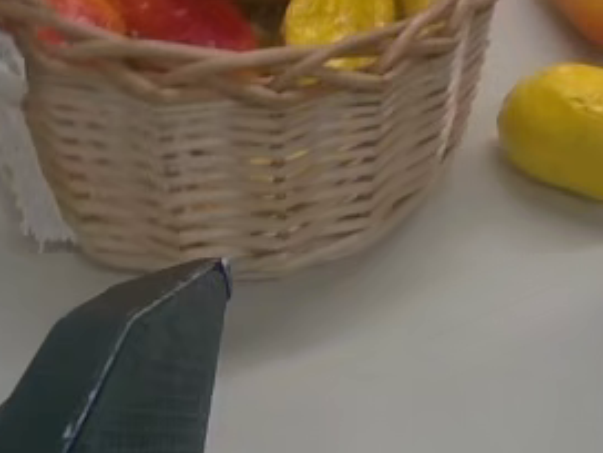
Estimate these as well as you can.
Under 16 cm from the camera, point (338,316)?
nope
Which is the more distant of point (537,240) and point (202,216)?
point (537,240)
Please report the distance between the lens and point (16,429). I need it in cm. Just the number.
6.7
